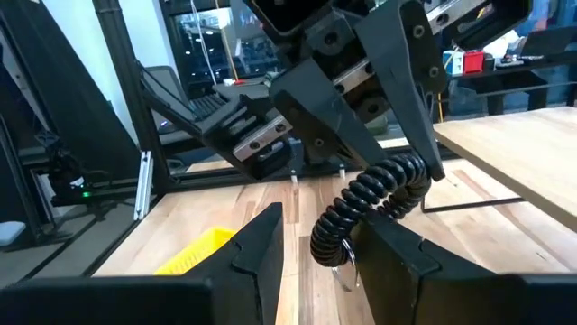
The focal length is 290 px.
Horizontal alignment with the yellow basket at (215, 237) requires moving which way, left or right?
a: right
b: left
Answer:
b
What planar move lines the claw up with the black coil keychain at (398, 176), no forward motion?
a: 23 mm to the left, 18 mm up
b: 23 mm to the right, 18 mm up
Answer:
b
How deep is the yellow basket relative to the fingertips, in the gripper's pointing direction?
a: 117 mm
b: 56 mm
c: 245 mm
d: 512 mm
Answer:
c
